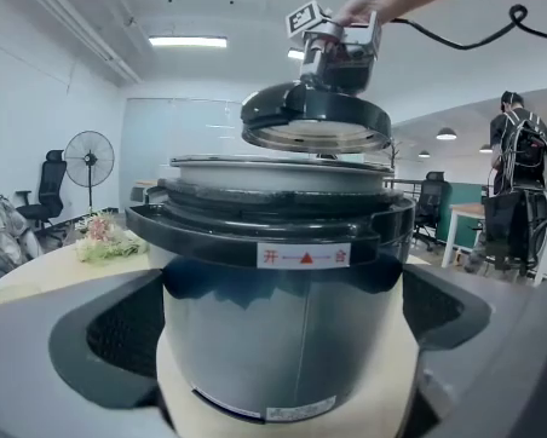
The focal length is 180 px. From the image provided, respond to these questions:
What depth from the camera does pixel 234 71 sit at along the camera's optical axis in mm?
3137

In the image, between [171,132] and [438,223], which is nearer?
[438,223]

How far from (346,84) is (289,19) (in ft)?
0.538

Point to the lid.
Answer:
[315, 120]

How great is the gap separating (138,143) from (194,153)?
1.244 meters

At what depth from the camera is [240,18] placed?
6.497ft

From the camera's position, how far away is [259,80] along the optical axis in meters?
3.288

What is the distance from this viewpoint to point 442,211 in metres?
2.129

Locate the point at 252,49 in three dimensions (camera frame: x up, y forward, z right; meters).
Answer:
(3.620, 2.911, -0.567)

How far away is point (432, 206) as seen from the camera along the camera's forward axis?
7.195 feet

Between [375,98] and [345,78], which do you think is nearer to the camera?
[345,78]

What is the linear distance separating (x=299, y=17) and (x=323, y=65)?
4.47 inches

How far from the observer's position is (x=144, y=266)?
0.392 m

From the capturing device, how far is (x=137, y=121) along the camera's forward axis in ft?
9.970

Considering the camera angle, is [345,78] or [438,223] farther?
[438,223]

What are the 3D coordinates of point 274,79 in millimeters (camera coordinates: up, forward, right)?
(3087, 3326, -54)

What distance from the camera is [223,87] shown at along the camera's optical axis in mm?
3208

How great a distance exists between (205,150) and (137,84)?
7.336 feet
